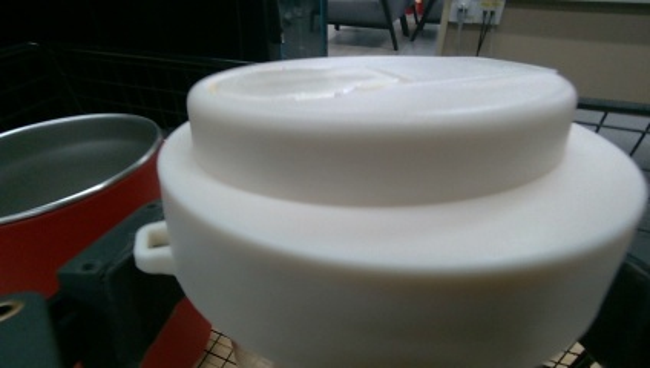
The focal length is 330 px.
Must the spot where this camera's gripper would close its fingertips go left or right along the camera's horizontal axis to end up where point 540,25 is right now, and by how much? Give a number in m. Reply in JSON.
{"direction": "right", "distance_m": 0.734}

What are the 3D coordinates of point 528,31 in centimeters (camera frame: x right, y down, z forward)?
(71.3, -53.3, 115.7)

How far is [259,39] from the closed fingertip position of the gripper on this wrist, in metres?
1.233

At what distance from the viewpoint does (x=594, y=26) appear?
108.8 centimetres

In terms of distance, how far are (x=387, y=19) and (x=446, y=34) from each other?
1878 millimetres

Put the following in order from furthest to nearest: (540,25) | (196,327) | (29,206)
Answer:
(540,25) → (196,327) → (29,206)

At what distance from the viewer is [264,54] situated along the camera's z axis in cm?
124.8

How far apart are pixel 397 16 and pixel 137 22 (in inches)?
96.51

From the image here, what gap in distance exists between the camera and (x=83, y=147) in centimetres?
16.4

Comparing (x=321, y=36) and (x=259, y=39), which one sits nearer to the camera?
(x=259, y=39)

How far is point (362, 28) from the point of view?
3352 mm

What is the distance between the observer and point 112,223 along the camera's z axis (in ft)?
0.375

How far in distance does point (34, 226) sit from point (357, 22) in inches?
126.53

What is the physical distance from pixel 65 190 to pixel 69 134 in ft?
0.092

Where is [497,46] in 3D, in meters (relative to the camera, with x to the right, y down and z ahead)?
(0.636, -0.503, 1.216)

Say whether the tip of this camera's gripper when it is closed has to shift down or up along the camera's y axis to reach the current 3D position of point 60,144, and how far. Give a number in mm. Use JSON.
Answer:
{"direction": "up", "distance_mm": 25}

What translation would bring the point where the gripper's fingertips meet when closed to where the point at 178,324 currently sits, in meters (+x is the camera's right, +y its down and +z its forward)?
(-0.083, 0.065, 0.056)

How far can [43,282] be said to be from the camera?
11.0cm

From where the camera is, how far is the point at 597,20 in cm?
107.7

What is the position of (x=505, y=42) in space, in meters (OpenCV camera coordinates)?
(0.655, -0.513, 1.199)

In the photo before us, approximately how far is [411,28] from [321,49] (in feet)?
6.509

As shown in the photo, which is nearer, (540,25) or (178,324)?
(178,324)

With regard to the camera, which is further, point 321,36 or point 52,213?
point 321,36

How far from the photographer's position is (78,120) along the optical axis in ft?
0.529

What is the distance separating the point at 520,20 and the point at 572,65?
9.70 inches

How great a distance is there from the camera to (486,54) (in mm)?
1244

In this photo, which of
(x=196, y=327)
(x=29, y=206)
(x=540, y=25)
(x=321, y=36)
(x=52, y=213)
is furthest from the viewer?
(x=321, y=36)
